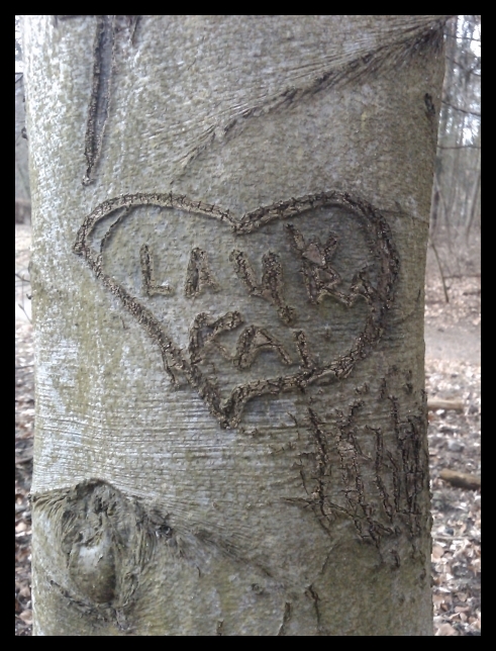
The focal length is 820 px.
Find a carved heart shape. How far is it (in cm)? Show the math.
Pixel: (259, 286)
Opposite edges: (74, 250), (389, 307)
Apparent size = sqrt((389 - 74)**2 + (307 - 250)**2) = 320 px
True size ~ 30.0 cm
Depth = focal length * true size / apparent size = 820 * 30.0 / 320 = 76.9 cm
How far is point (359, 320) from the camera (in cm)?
78.6
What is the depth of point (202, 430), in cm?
76.3
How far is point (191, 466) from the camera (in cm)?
76.5
